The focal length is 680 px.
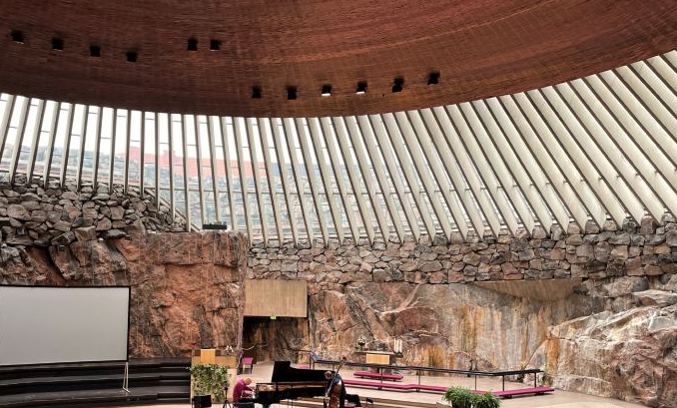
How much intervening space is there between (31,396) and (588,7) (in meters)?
11.4

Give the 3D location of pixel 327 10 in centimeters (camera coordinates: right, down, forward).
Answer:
(-12, -197, 688)

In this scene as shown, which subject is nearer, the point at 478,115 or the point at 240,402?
the point at 240,402

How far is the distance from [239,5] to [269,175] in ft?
34.5

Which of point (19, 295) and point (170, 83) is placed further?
point (19, 295)

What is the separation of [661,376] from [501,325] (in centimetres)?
494

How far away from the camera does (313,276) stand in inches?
794

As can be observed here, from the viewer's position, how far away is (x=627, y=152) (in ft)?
43.6

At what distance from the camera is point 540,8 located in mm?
6706

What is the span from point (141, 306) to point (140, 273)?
0.82 metres

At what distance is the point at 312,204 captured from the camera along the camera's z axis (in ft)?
62.6

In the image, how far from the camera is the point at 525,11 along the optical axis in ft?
22.2

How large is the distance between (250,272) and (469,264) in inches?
256

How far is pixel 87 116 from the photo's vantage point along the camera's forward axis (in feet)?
47.4

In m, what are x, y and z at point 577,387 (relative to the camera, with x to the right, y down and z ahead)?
(5.26, 4.04, 15.17)

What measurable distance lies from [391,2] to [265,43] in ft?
5.45

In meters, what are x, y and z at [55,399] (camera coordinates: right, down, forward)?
(-5.27, 3.64, 12.44)

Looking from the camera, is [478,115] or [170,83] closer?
[170,83]

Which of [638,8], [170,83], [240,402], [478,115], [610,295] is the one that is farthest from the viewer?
[610,295]

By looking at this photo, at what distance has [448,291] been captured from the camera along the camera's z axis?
61.4ft

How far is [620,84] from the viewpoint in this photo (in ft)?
38.7

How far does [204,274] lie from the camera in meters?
17.0

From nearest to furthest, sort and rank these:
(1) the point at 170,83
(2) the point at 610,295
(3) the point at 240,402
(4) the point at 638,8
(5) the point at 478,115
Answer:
1. (4) the point at 638,8
2. (1) the point at 170,83
3. (3) the point at 240,402
4. (5) the point at 478,115
5. (2) the point at 610,295
